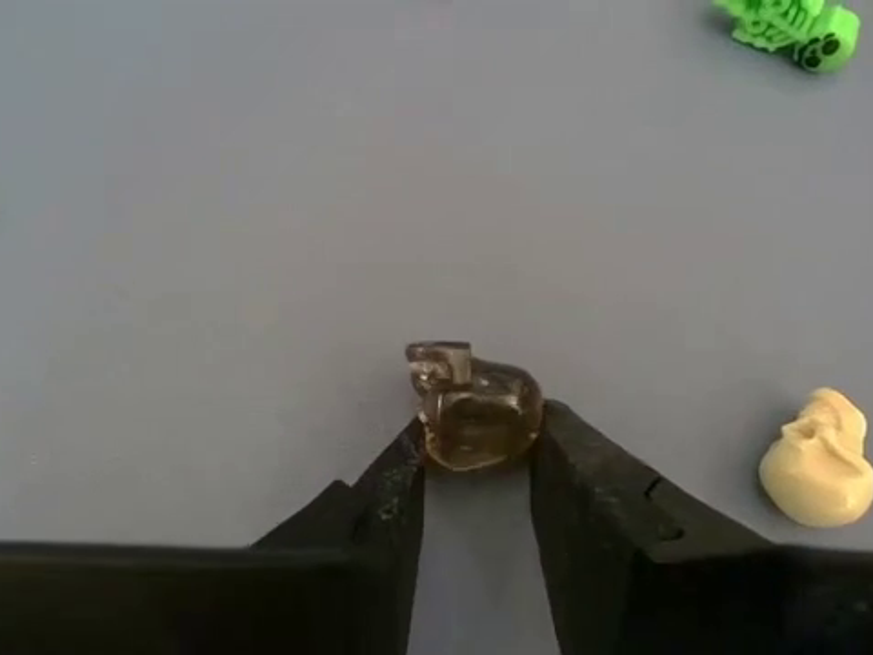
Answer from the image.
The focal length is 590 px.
To push the dark grey trinket away from the beige skull, which side of the dark grey trinket does my hand go on, right or left, from the camera's view?
right
From the camera's viewpoint, on which side of the beige skull is the dark grey trinket not located: left or right?
right
